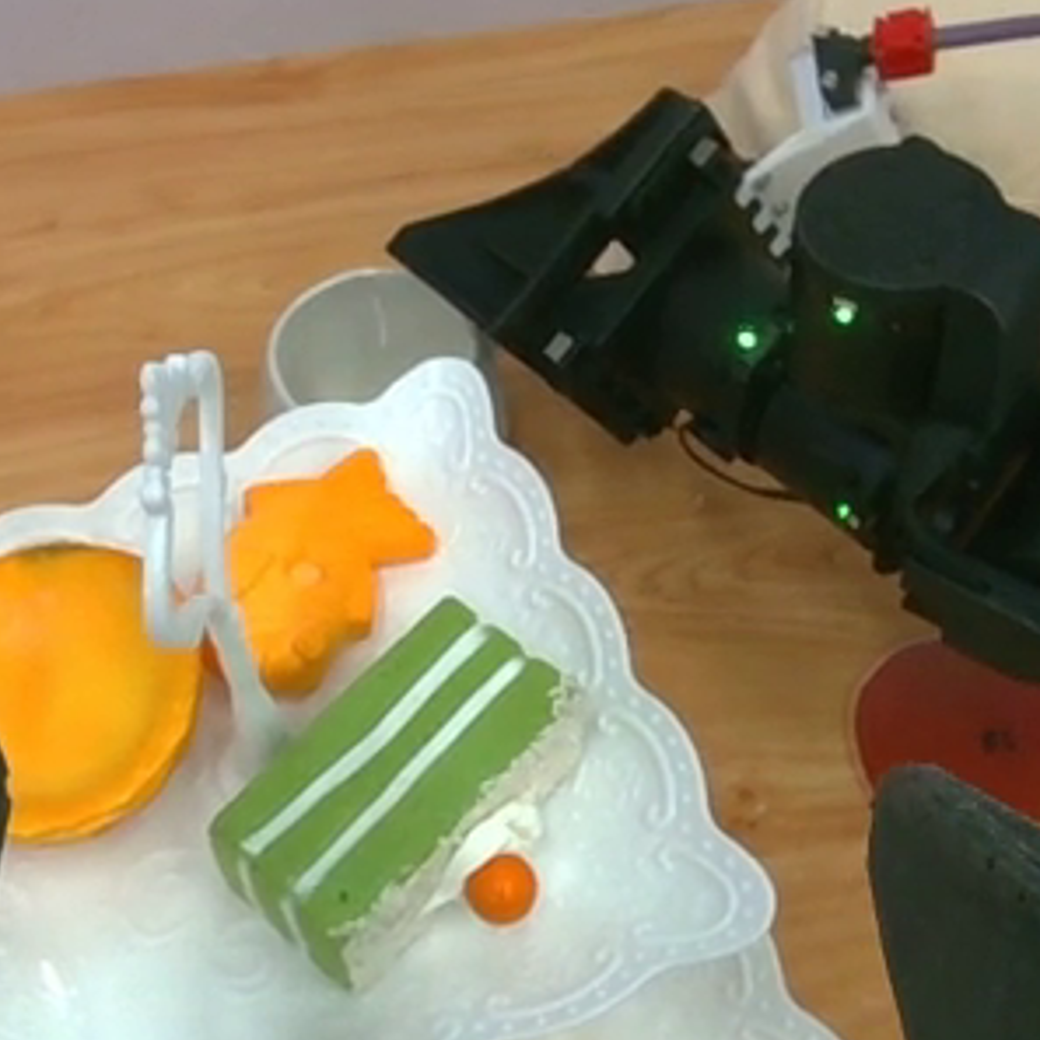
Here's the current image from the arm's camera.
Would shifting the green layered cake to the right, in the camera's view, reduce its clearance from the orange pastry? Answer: no
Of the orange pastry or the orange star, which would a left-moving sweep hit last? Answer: the orange pastry
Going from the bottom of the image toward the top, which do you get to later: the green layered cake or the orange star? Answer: the orange star
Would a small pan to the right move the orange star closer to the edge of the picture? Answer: yes
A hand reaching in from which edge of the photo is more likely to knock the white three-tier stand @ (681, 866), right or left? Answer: right
